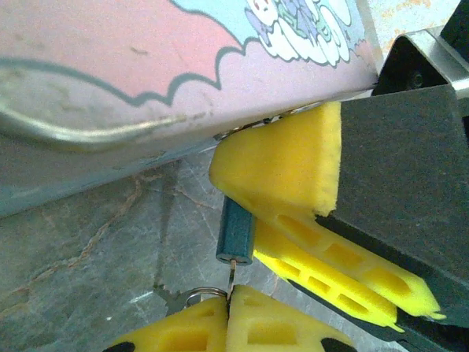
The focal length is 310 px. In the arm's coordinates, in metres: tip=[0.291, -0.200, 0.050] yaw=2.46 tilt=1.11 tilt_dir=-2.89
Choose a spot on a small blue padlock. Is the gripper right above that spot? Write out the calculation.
Small blue padlock: at (236, 231)
Going straight down, the gripper lands at: (228, 304)
Gap right in the image ≈ -0.007 m, after correcting for the viewing angle (in raw pixels, the point is right of the landing spot)
Gap up in the image ≈ 0.020 m
Image right, in the arm's axes = (cos(yaw), sin(yaw)) = (cos(2.46), sin(2.46)) = (-0.777, 0.630)
Image up, in the arm's axes = (-sin(yaw), cos(yaw)) = (-0.630, -0.777)
Move = gap right × image right + gap up × image up = -0.007 × (-0.777, 0.630) + 0.020 × (-0.630, -0.777) = (-0.007, -0.020) m
Goal = tip + move = (0.291, -0.200) + (-0.007, -0.020) = (0.284, -0.220) m
Length of the move = √((-0.007)² + (-0.020)²) = 0.021 m
Lined up (within 0.02 m)? 0.021 ≥ 0.02, so no
